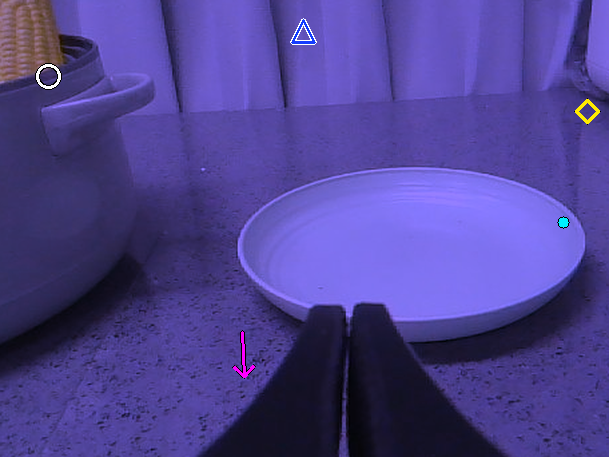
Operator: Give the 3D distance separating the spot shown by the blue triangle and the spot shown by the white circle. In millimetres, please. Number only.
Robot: 477
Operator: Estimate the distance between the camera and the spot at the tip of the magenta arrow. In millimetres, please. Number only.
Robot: 324
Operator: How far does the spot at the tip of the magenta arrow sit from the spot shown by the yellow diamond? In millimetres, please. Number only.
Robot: 509
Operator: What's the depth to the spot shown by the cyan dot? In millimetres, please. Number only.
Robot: 379
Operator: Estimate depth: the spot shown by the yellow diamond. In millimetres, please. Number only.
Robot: 672
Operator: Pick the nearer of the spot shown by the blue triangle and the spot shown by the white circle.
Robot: spot shown by the white circle
